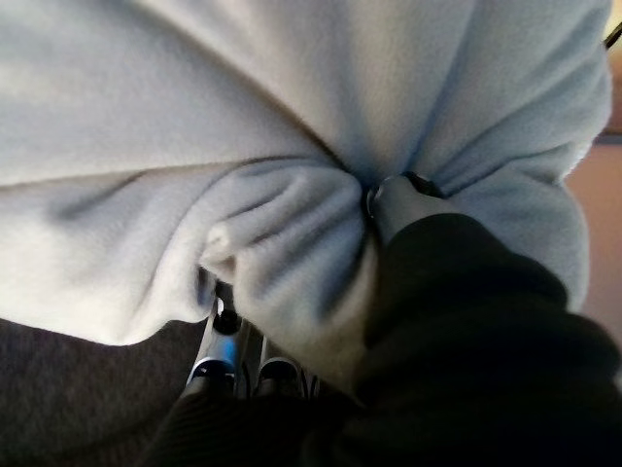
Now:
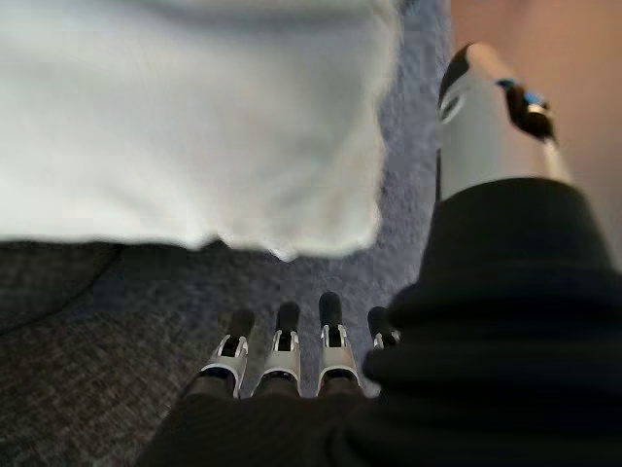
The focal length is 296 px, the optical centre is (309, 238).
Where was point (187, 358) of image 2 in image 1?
out of view
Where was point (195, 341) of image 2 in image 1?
out of view
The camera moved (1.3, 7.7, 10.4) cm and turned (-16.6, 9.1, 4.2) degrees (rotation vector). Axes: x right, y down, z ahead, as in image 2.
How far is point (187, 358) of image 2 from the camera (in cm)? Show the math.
Match in image 1: out of view, so can't triangulate
Estimated depth ≈ 30.0 cm
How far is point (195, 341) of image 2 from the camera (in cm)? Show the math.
Match in image 1: out of view, so can't triangulate
Estimated depth ≈ 31.4 cm
